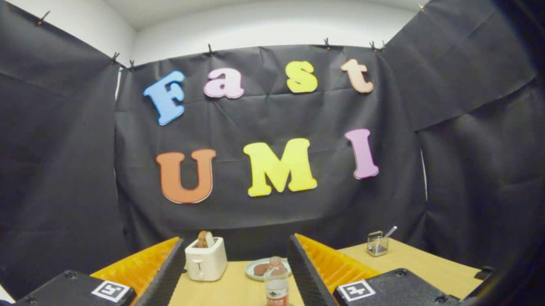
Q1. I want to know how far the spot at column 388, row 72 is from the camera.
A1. 132 cm.

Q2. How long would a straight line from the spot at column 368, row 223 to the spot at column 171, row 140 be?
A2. 121 cm.

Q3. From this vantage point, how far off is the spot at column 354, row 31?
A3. 173 cm.

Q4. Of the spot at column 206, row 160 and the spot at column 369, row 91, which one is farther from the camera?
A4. The spot at column 369, row 91.

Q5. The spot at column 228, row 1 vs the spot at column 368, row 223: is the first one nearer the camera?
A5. No.

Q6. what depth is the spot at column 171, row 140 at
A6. 106 cm.

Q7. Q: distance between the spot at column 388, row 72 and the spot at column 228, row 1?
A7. 191 cm.

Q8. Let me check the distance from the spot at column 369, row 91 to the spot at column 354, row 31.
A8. 108 cm.

